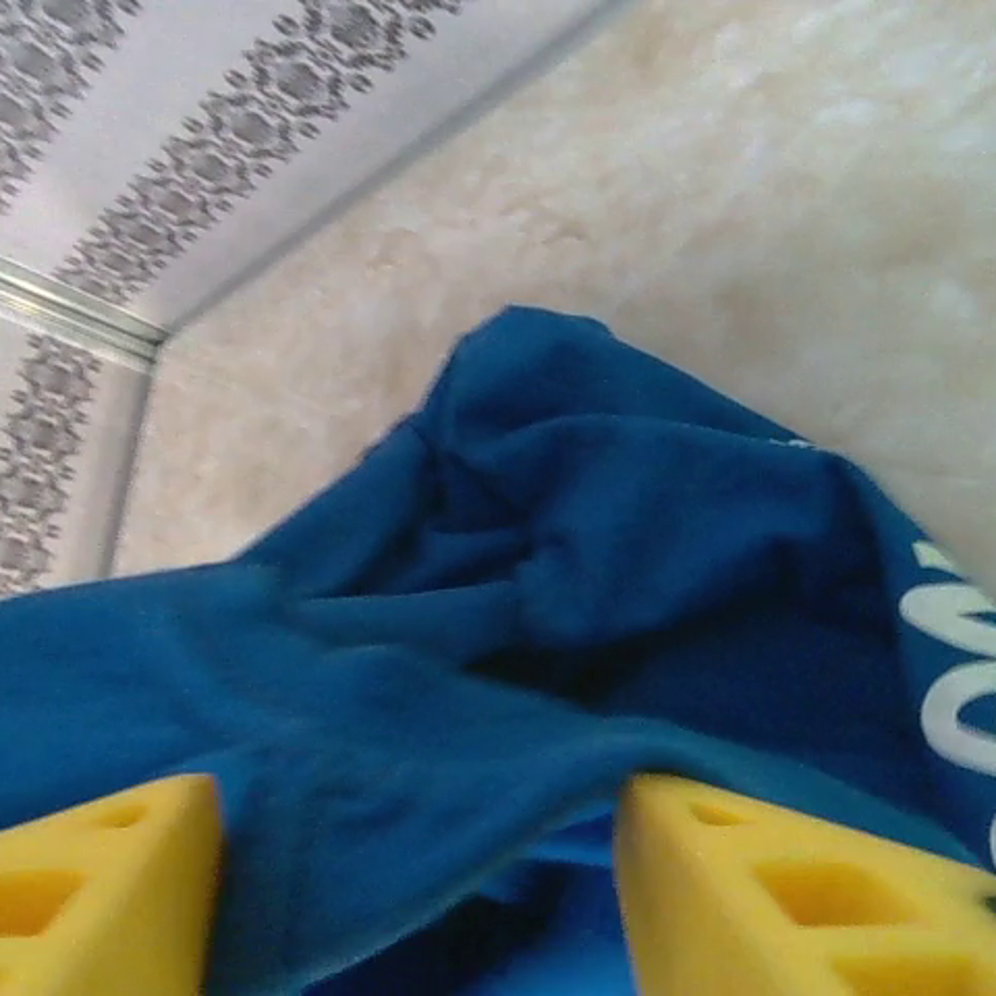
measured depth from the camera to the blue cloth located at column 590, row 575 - 26 centimeters
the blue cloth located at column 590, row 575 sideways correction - 6 centimeters right
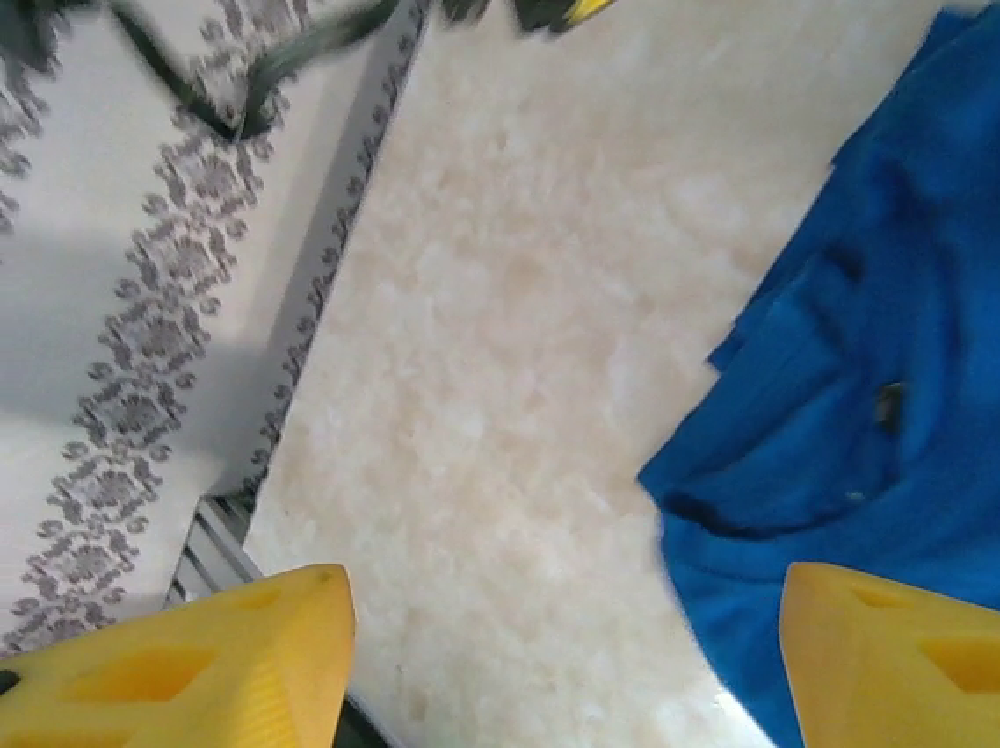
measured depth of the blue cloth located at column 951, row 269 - 23 centimeters
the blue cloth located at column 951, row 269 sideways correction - 13 centimeters right
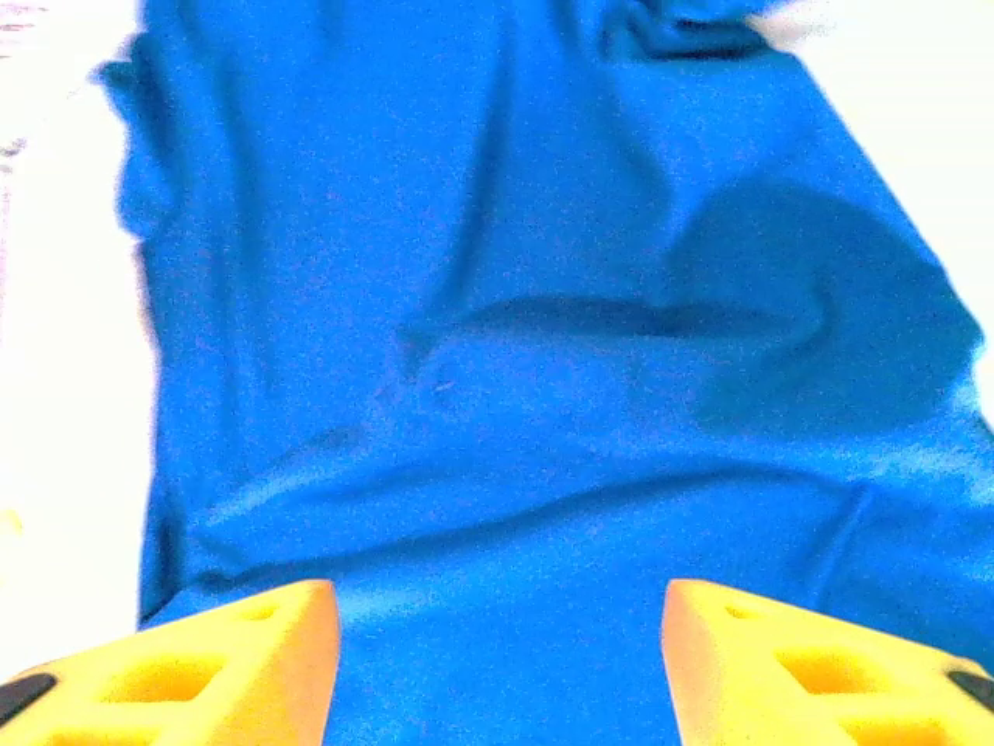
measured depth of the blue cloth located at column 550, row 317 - 24 centimeters
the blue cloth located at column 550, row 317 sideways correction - 2 centimeters right
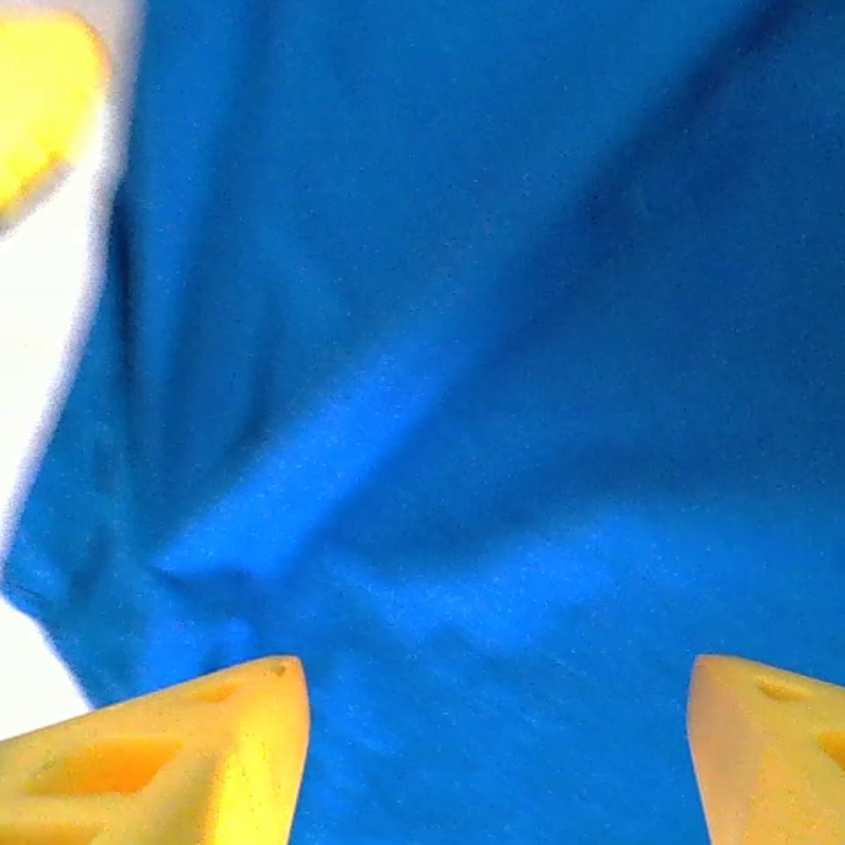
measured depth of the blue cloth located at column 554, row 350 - 17 centimeters
